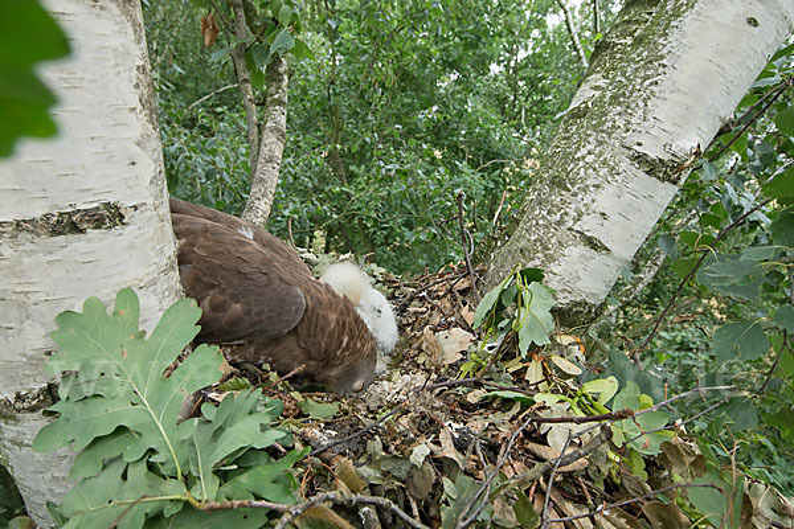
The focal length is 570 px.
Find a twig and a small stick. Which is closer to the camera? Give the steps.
Twig: at (637, 500), depth ≈ 56.5 cm
Small stick: at (466, 245), depth ≈ 96.4 cm
Depths: 56.5 < 96.4
Answer: twig
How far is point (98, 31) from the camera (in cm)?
47.9
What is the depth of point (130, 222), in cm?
53.0
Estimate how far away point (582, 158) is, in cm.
83.2
